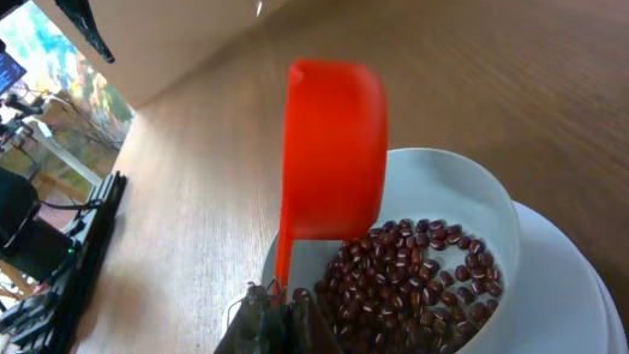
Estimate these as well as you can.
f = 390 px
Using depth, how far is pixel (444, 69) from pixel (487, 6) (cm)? 10.4cm
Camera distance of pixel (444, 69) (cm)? 39.3cm
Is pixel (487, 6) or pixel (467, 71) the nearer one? pixel (467, 71)
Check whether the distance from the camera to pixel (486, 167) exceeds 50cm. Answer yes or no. no
